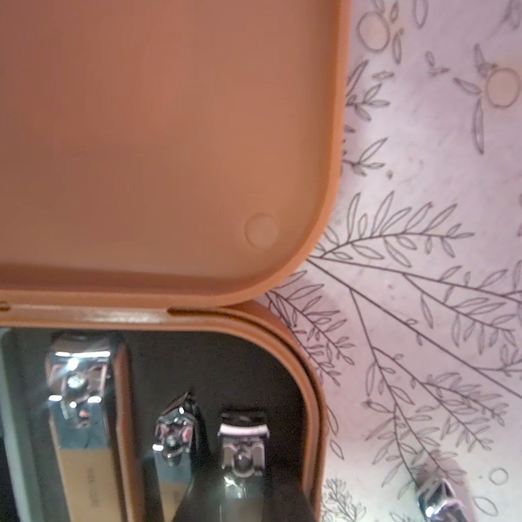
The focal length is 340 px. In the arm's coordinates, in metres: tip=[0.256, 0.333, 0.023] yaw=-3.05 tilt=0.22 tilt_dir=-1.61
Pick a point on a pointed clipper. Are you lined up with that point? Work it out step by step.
Pointed clipper: at (177, 445)
Where the gripper would land: (243, 491)
Error right in the image ≈ -0.018 m
Error up in the image ≈ 0.016 m
Image right, in the arm's axes = (cos(yaw), sin(yaw)) = (cos(-3.05), sin(-3.05)) = (-0.996, -0.091)
Image up, in the arm's axes = (-sin(yaw), cos(yaw)) = (0.091, -0.996)
Move = error right × image right + error up × image up = -0.018 × (-0.996, -0.091) + 0.016 × (0.091, -0.996) = (0.019, -0.014) m
New position = tip + move = (0.256, 0.333) + (0.019, -0.014) = (0.275, 0.319) m
Length of the move = √(0.019² + (-0.014)²) = 0.024 m
Lined up (within 0.02 m)? 0.024 ≥ 0.02, so no
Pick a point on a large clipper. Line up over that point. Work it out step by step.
Large clipper: at (87, 460)
Where the gripper would land: (243, 491)
Error right in the image ≈ -0.040 m
Error up in the image ≈ 0.014 m
Image right, in the arm's axes = (cos(yaw), sin(yaw)) = (cos(-3.05), sin(-3.05)) = (-0.996, -0.091)
Image up, in the arm's axes = (-sin(yaw), cos(yaw)) = (0.091, -0.996)
Move = error right × image right + error up × image up = -0.040 × (-0.996, -0.091) + 0.014 × (0.091, -0.996) = (0.041, -0.010) m
New position = tip + move = (0.256, 0.333) + (0.041, -0.010) = (0.297, 0.323) m
Length of the move = √(0.041² + (-0.010)²) = 0.042 m
Lined up to begin with (within 0.02 m)? 0.042 ≥ 0.02, so no
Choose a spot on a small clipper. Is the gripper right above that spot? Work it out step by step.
Small clipper: at (242, 445)
Where the gripper would land: (243, 491)
Error right in the image ≈ -0.001 m
Error up in the image ≈ 0.016 m
Image right, in the arm's axes = (cos(yaw), sin(yaw)) = (cos(-3.05), sin(-3.05)) = (-0.996, -0.091)
Image up, in the arm's axes = (-sin(yaw), cos(yaw)) = (0.091, -0.996)
Move = error right × image right + error up × image up = -0.001 × (-0.996, -0.091) + 0.016 × (0.091, -0.996) = (0.002, -0.016) m
New position = tip + move = (0.256, 0.333) + (0.002, -0.016) = (0.258, 0.317) m
Length of the move = √(0.002² + (-0.016)²) = 0.016 m
Lined up (within 0.02 m)? 0.016 < 0.02, so yes
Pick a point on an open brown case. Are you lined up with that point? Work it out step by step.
Open brown case: at (310, 398)
Where the gripper would land: (243, 491)
Error right in the image ≈ 0.017 m
Error up in the image ≈ 0.029 m
Image right, in the arm's axes = (cos(yaw), sin(yaw)) = (cos(-3.05), sin(-3.05)) = (-0.996, -0.091)
Image up, in the arm's axes = (-sin(yaw), cos(yaw)) = (0.091, -0.996)
Move = error right × image right + error up × image up = 0.017 × (-0.996, -0.091) + 0.029 × (0.091, -0.996) = (-0.014, -0.030) m
New position = tip + move = (0.256, 0.333) + (-0.014, -0.030) = (0.242, 0.303) m
Length of the move = √((-0.014)² + (-0.030)²) = 0.033 m
Lined up (within 0.02 m)? 0.033 ≥ 0.02, so no
